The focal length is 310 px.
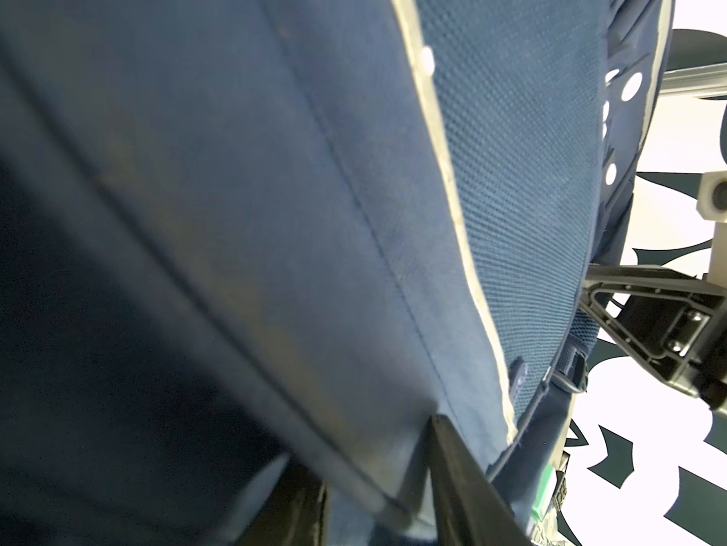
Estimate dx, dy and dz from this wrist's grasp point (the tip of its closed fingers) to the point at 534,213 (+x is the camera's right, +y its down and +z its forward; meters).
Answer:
(0.058, -0.068, 0.011)

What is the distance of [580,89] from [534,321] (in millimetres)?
88

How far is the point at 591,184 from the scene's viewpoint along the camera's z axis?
0.14 m

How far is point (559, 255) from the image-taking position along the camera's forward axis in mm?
134

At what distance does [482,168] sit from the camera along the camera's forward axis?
78mm

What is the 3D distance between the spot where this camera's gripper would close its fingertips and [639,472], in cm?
79.0

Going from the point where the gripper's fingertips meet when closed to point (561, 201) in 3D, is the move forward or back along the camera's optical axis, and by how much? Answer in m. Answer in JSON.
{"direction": "forward", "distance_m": 0.024}

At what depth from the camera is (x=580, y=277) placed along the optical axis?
16.4cm

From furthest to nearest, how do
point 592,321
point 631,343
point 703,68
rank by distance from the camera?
point 703,68 > point 592,321 > point 631,343

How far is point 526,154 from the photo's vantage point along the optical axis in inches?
3.59

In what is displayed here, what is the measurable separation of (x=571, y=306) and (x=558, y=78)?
0.12m

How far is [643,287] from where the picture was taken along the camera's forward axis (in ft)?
0.66

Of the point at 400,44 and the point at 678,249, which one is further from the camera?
the point at 678,249

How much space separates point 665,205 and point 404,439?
748mm

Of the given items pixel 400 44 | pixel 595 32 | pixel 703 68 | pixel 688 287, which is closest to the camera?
pixel 400 44

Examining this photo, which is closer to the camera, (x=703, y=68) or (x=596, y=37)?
(x=596, y=37)

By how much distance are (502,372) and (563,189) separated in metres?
0.07

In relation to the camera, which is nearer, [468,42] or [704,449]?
[468,42]

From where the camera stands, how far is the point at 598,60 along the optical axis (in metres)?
0.11

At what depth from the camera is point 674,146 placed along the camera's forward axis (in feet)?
1.77

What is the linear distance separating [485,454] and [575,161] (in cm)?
12.0

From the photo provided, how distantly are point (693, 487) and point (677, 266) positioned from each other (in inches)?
14.56

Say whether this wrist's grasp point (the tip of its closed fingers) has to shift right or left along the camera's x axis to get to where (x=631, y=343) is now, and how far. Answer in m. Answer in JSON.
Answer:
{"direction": "right", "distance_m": 0.180}

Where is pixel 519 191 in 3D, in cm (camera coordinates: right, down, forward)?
(5.0, -2.5, 9.5)

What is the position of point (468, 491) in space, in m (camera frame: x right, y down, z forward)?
(0.024, 0.046, 0.069)

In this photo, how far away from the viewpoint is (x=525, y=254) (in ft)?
0.36

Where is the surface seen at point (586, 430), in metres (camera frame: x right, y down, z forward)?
(0.481, 0.317, 0.645)
